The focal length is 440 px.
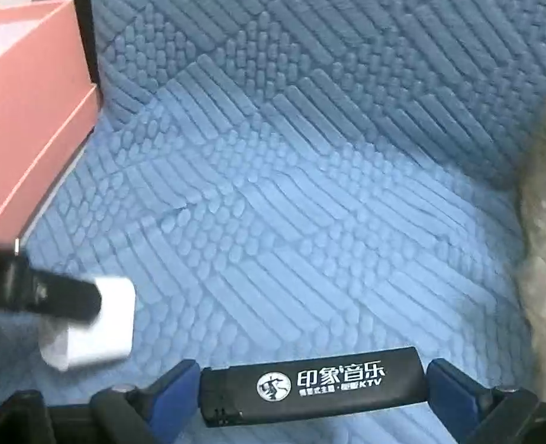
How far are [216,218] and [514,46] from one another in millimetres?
236

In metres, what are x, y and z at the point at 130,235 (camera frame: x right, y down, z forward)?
(-0.097, 0.008, 0.290)

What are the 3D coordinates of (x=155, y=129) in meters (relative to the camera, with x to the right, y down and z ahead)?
(-0.096, -0.076, 0.347)

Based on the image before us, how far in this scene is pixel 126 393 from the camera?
94 mm

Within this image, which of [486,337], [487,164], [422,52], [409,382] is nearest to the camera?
[409,382]

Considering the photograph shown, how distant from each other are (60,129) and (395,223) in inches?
10.44

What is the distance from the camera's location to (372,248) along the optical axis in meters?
0.288

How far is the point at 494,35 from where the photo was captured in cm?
24.7

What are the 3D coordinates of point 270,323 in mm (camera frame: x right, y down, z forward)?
(-2, 59, 252)

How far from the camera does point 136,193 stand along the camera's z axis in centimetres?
31.5

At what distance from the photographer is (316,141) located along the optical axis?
1.129ft

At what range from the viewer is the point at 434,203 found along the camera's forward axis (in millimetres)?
318

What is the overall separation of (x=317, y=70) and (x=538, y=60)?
15.9 centimetres

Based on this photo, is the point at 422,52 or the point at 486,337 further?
the point at 422,52

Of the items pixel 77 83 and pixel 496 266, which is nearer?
pixel 496 266

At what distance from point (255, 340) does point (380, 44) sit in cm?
21.2

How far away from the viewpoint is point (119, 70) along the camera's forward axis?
0.326 metres

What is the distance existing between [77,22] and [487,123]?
0.327 m

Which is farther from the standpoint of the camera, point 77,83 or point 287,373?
point 77,83

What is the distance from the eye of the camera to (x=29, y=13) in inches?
11.77

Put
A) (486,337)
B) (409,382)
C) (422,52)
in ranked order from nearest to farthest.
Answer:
(409,382)
(486,337)
(422,52)

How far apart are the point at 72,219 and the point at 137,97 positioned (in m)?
0.115

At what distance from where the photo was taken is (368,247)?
0.289 m
